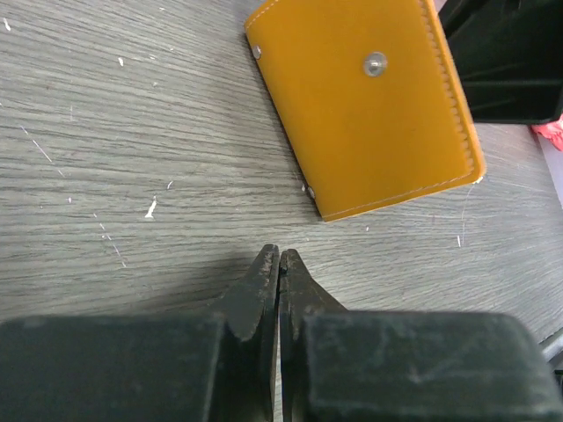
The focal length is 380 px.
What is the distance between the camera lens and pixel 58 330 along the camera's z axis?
0.111 feet

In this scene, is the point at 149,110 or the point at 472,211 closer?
the point at 149,110

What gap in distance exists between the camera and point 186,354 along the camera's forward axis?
0.107ft

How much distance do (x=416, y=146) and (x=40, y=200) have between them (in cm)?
12.8

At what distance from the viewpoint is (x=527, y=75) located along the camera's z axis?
0.169m

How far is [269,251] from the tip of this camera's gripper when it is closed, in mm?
10

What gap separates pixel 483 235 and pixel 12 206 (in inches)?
12.65

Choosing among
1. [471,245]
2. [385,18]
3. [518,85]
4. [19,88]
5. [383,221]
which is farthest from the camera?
[471,245]

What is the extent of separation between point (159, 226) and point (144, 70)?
2.44 inches

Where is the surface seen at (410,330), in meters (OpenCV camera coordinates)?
(0.011, 0.011, 0.034)

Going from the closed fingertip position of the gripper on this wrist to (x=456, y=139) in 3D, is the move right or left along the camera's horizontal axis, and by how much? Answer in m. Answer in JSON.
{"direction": "right", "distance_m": 0.064}

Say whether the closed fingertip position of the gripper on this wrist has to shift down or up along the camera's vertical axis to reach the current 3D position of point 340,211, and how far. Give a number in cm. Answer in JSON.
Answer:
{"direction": "up", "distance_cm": 1.9}

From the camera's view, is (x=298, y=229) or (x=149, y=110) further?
(x=298, y=229)

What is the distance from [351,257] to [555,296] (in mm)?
329

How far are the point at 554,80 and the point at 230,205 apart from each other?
0.150 metres

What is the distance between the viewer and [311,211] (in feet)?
0.610

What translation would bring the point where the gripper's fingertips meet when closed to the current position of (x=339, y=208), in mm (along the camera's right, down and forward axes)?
(28, -20, 26)

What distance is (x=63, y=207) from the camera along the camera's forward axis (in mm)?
115

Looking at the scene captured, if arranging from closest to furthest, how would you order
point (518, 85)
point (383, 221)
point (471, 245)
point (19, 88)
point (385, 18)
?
point (19, 88) < point (385, 18) < point (518, 85) < point (383, 221) < point (471, 245)

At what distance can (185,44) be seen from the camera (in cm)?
16.4

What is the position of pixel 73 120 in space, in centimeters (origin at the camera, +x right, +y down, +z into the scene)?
(-6.8, -2.9, 12.4)

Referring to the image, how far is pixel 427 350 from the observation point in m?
0.032

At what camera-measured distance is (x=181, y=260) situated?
0.442 feet

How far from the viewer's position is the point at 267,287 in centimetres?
10.3

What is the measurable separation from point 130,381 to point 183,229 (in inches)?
4.34

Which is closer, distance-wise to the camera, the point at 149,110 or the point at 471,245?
the point at 149,110

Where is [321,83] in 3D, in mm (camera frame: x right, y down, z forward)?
(17, -54, 162)
